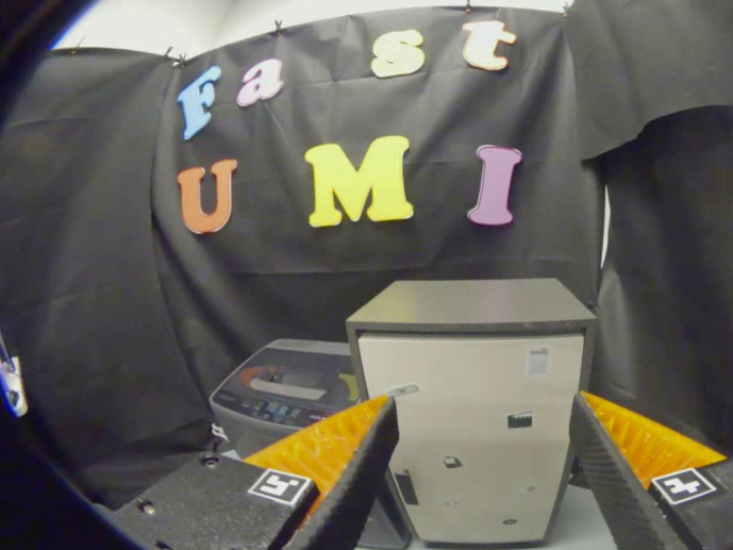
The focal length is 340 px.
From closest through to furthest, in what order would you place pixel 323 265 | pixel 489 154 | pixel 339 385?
pixel 339 385
pixel 489 154
pixel 323 265

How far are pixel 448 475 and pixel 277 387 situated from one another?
1.468ft

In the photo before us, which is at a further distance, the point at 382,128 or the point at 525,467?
the point at 382,128

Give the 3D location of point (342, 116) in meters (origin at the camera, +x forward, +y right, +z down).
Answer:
(1.061, -0.127, -0.605)

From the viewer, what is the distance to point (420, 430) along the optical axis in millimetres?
536

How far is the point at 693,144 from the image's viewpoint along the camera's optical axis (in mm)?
378

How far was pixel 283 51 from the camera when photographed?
1.069 metres

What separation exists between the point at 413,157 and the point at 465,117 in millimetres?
228

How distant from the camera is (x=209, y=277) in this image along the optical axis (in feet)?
4.322

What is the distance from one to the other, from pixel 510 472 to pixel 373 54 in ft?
4.712

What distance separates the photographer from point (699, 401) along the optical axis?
41.3 centimetres

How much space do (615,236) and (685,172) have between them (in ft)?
1.287

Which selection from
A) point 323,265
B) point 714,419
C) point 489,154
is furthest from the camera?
point 323,265

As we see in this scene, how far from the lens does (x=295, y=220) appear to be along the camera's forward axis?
1178mm

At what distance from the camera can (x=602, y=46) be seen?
54.4 cm

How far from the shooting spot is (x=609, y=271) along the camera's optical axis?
841mm

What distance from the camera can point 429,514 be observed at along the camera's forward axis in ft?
1.952

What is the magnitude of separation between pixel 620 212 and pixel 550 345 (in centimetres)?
62.0

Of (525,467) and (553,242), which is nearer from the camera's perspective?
(525,467)

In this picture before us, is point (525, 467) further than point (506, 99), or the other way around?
point (506, 99)

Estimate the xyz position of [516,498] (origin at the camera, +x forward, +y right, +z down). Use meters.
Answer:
(0.520, 0.253, 0.547)

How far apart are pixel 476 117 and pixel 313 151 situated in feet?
1.837

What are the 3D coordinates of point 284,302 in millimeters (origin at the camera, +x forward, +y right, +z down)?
(1256, -313, 115)
